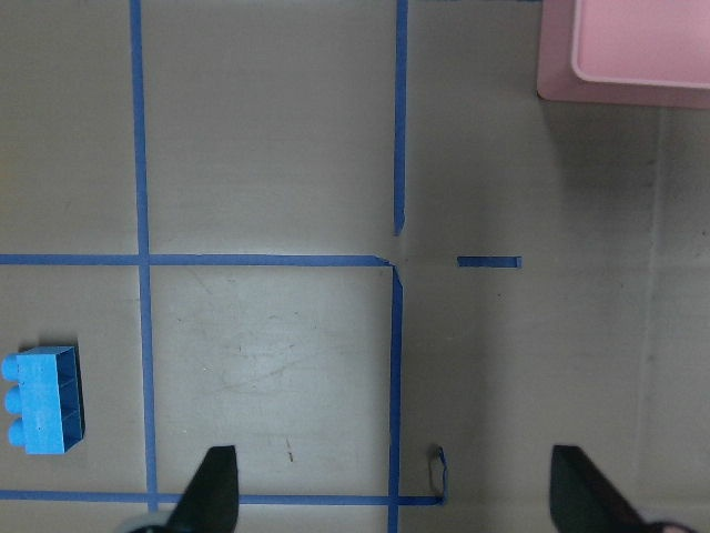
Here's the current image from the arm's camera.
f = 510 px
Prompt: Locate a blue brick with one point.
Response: column 44, row 398

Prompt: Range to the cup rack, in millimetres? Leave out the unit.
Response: no cup rack visible

